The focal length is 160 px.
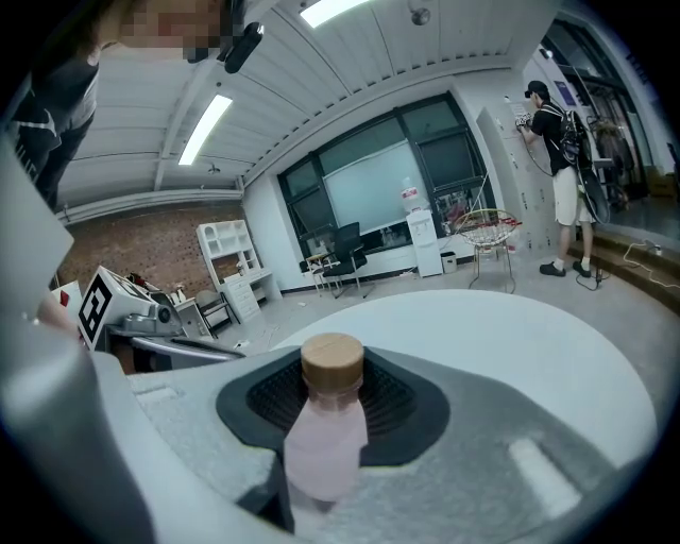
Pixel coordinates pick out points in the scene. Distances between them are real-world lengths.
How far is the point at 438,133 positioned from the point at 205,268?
14.838ft

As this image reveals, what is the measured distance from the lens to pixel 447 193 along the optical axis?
2.001 metres

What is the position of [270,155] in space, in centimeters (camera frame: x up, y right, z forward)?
(217.6, -127.5, 260.3)

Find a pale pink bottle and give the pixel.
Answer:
[318,440]

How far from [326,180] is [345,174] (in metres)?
0.387

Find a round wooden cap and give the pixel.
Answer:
[332, 363]

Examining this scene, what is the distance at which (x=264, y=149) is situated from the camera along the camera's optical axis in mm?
2444

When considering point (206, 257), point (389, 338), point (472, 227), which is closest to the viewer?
point (389, 338)

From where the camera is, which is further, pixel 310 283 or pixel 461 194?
pixel 310 283

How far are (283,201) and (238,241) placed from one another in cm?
126.3

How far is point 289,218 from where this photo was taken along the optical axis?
3239 mm

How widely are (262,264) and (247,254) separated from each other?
44.1 centimetres

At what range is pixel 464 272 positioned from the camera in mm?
1669

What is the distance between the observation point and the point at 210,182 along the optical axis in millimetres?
2631

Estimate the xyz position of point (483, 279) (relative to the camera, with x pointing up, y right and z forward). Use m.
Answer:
(-0.124, 1.560, 1.348)

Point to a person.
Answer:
(563, 180)

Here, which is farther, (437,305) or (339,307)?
(339,307)

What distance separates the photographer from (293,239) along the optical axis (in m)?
3.232

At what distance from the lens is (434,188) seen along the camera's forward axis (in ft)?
6.711

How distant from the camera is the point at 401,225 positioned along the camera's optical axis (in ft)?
8.156
